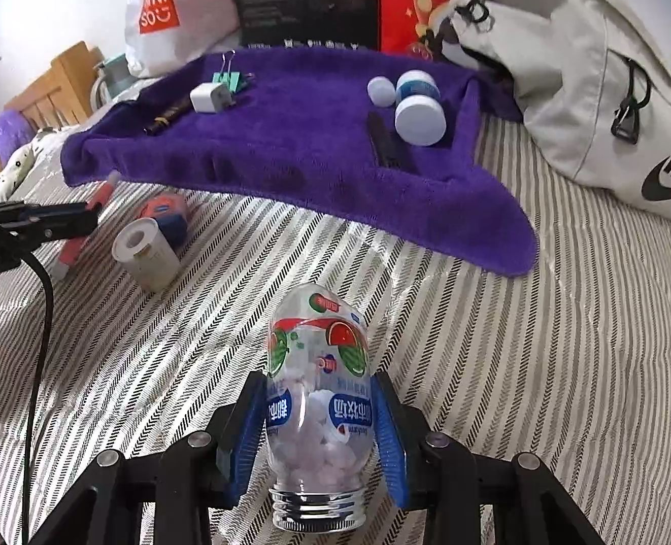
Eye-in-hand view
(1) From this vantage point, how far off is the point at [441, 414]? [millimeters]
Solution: 114 mm.
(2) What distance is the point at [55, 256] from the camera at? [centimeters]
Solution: 17.6 cm.
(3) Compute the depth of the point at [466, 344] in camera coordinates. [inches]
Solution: 5.2 in.
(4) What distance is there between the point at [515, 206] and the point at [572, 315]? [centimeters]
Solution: 6.9 cm.
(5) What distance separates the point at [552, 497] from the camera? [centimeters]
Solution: 4.7 cm.
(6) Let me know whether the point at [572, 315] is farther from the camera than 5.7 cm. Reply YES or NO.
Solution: YES.
